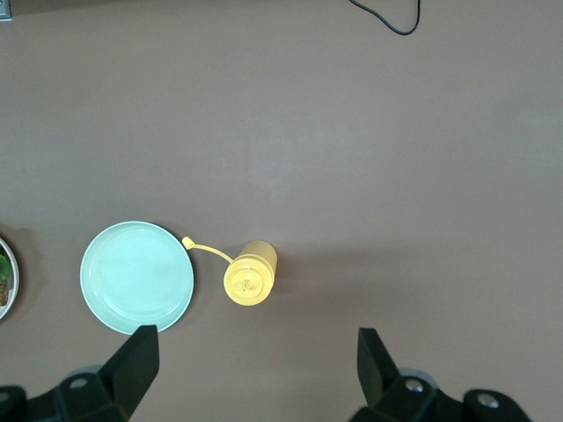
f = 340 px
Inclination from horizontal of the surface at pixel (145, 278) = 0°
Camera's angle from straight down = 4°
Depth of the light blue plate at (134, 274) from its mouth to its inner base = 0.018 metres
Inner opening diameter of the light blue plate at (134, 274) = 0.181 metres
